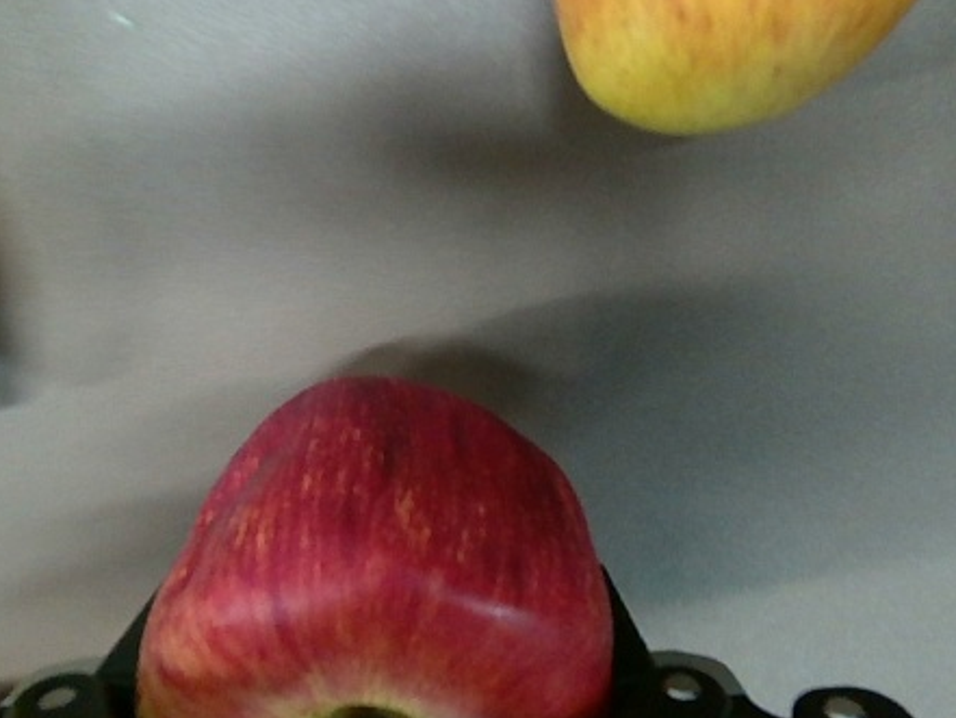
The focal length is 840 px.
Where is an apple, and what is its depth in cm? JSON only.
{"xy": [382, 610], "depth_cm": 10.0}
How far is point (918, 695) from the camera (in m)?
0.188
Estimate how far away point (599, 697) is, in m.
0.109
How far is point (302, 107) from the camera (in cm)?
14.8
